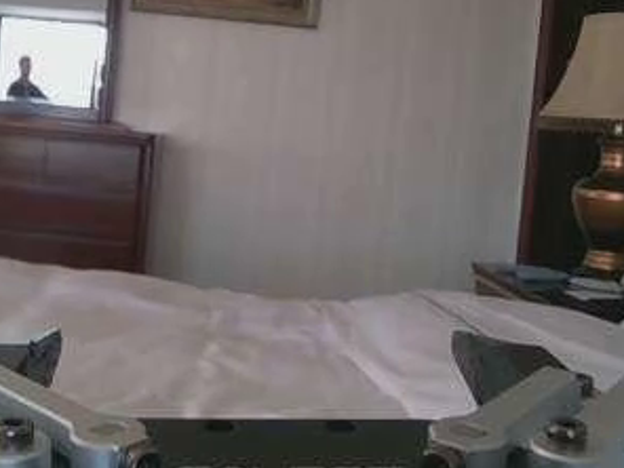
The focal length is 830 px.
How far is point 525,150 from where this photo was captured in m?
3.663

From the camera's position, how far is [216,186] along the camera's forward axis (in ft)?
11.639

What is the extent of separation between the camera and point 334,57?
3.534 m

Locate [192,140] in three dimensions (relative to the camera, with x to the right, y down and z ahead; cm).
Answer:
(-51.5, -40.6, 351.1)

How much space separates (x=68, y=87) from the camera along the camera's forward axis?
11.133 feet

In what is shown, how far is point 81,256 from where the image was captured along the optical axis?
304.4 centimetres

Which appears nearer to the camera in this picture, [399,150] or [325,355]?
[325,355]

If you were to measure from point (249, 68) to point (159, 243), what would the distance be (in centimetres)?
85.1

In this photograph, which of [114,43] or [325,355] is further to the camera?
[114,43]

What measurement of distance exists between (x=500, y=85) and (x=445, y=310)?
2508mm

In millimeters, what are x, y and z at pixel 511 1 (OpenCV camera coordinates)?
(853, -1008, 3584)

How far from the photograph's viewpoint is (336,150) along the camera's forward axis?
3584 millimetres

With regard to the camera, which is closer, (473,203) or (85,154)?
(85,154)

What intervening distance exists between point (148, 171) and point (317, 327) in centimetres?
178.4

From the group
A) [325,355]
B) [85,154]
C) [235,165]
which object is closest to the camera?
[325,355]

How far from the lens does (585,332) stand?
1283 millimetres

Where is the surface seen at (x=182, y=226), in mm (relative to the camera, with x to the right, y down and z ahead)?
(-564, -35, 3553)

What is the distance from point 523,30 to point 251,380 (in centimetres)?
294.1

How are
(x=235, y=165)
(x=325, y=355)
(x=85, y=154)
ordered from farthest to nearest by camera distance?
1. (x=235, y=165)
2. (x=85, y=154)
3. (x=325, y=355)

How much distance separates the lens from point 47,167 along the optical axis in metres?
2.988

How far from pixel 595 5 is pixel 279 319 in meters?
2.591

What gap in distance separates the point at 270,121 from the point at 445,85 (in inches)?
30.29

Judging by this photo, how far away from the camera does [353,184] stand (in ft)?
11.841
